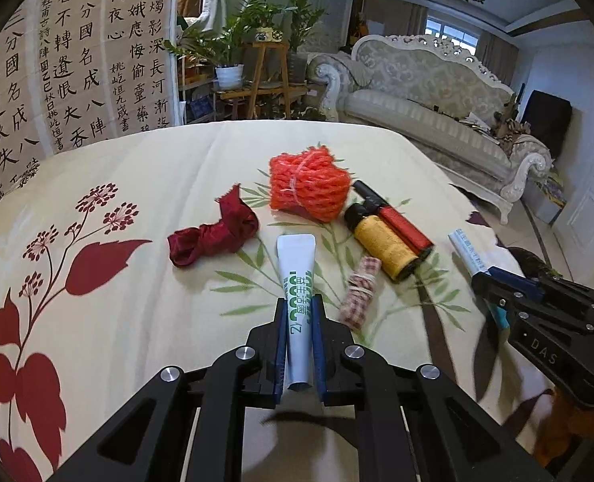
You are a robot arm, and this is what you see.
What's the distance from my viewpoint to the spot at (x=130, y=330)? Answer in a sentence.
Along the camera's viewing axis, the spot at (x=130, y=330) is 11.7 centimeters out.
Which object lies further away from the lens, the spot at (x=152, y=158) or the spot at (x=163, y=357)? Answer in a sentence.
From the camera's viewpoint, the farther of the spot at (x=152, y=158) and the spot at (x=163, y=357) is the spot at (x=152, y=158).
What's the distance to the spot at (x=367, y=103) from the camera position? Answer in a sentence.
The camera sees the spot at (x=367, y=103) at a depth of 140.5 centimeters.
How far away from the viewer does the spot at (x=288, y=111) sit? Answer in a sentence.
Measured from the camera, the spot at (x=288, y=111) is 131.6 centimeters away.
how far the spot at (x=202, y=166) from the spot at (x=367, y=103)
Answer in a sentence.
A straight line from the spot at (x=202, y=166) to the spot at (x=367, y=103) would be 153.5 centimeters long.
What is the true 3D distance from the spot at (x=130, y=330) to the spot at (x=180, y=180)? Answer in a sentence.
The segment joining the spot at (x=130, y=330) and the spot at (x=180, y=180) has a length of 16.4 centimeters.
